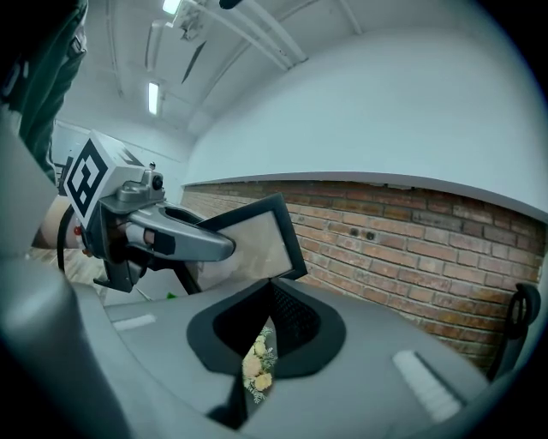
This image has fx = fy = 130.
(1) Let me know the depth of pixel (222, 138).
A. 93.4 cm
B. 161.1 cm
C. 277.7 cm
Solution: B
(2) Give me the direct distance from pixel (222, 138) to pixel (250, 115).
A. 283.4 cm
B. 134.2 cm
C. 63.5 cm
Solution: C
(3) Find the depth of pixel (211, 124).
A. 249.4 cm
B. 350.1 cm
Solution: A
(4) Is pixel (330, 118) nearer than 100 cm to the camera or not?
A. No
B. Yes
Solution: B
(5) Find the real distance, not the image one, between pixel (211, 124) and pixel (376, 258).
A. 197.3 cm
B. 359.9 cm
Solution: B
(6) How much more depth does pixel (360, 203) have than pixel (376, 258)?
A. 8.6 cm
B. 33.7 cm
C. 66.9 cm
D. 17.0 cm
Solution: A
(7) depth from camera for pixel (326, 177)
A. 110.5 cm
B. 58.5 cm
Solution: B
